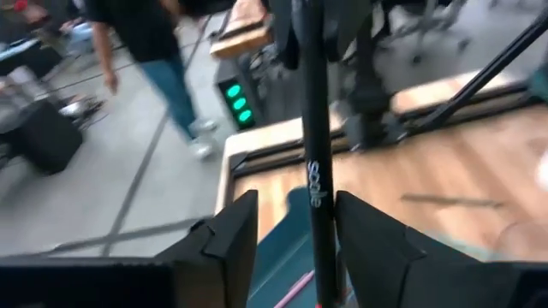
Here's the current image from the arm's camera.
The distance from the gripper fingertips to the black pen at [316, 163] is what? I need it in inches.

0.8 inches

